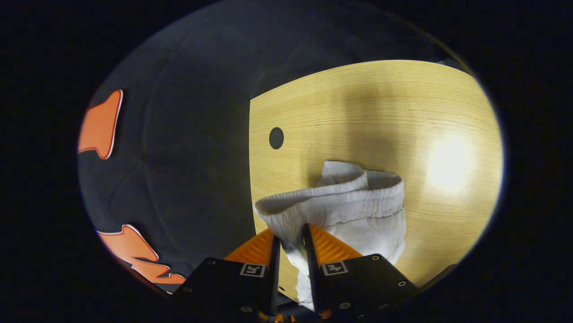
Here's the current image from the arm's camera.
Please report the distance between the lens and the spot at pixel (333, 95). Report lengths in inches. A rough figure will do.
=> About 8 in
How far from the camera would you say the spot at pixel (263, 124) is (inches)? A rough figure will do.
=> About 13 in
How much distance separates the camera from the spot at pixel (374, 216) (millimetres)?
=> About 152 mm
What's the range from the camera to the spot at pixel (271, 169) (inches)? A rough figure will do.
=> About 13 in
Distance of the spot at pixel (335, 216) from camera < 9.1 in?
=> Yep
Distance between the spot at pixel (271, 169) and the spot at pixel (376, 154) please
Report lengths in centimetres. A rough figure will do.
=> About 22 cm
